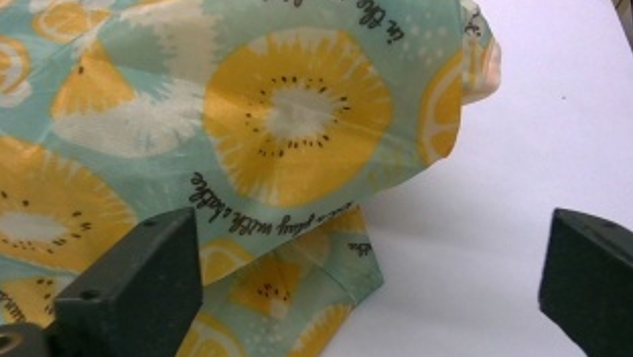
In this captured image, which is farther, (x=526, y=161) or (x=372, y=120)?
(x=526, y=161)

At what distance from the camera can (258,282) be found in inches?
5.90

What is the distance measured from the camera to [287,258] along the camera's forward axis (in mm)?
159

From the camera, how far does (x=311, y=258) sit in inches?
6.34

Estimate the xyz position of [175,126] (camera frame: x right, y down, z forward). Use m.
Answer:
(-0.034, -0.012, 0.109)

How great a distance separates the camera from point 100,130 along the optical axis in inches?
4.28

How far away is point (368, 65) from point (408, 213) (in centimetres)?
9.5

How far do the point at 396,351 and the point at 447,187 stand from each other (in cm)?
8.5

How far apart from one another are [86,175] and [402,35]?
0.276 feet

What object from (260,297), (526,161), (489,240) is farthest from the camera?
(526,161)

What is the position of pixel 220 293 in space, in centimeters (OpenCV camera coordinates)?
(-3.1, 3.8, 14.4)

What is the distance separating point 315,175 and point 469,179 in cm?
11.4

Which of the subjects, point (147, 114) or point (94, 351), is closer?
point (94, 351)

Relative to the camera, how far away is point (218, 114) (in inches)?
4.36

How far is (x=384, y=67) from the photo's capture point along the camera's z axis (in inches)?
4.39

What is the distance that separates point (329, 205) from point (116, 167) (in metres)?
0.055

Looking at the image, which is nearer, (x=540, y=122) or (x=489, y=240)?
(x=489, y=240)

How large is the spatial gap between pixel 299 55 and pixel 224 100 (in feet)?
0.071

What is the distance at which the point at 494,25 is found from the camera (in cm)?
31.2

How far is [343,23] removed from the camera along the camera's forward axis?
0.107 metres

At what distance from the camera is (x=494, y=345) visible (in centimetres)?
15.2

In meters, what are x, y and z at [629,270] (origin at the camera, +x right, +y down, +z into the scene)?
(0.051, 0.015, 0.068)

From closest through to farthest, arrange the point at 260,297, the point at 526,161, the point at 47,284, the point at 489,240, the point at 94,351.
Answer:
the point at 94,351, the point at 47,284, the point at 260,297, the point at 489,240, the point at 526,161
